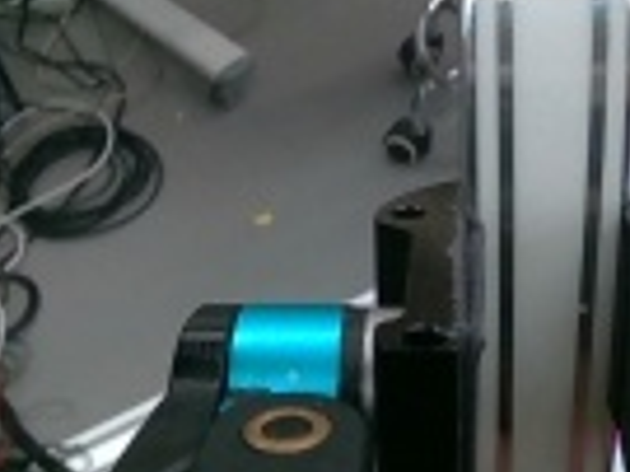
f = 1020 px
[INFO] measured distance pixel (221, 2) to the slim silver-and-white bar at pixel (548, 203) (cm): 175
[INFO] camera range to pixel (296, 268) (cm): 133
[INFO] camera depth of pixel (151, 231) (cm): 143
